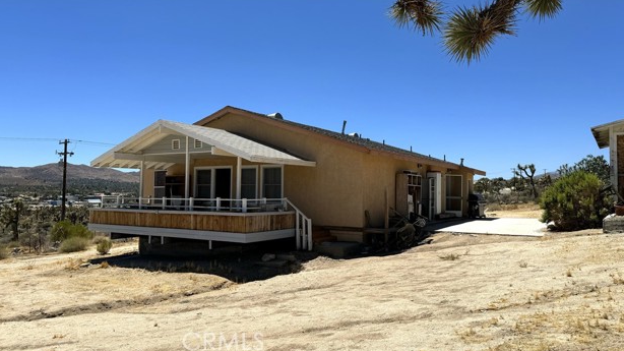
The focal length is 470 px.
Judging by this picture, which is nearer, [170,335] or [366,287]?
[170,335]

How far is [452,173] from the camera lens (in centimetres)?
2418

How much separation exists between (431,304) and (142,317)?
5149 millimetres

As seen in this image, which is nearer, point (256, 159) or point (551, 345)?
point (551, 345)

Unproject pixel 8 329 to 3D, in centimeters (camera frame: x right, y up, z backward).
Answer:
(-534, -270, -817)

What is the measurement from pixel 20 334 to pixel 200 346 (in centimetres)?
360

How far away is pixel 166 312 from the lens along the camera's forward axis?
8.99 meters

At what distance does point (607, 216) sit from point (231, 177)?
12607mm

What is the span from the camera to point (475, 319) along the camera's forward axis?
629cm

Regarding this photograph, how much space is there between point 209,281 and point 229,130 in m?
8.36

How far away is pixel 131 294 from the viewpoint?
34.9 feet

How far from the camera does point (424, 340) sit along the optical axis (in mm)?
5624

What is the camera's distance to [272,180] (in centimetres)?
1705

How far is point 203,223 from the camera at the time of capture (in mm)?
14105

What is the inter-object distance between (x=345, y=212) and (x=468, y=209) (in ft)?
36.8

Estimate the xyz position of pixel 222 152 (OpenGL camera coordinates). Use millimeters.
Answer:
(-2817, 731, -14575)

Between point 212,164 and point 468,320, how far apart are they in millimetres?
14022

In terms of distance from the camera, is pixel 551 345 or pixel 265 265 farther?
pixel 265 265

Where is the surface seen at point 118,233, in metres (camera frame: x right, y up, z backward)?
(-6.99, -2.09, -16.79)

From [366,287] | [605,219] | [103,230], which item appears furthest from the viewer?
[103,230]

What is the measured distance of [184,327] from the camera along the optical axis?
25.0 ft

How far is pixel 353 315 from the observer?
7352mm

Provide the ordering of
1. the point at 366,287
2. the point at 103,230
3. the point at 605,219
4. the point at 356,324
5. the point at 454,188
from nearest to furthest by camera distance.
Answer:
the point at 356,324
the point at 366,287
the point at 605,219
the point at 103,230
the point at 454,188
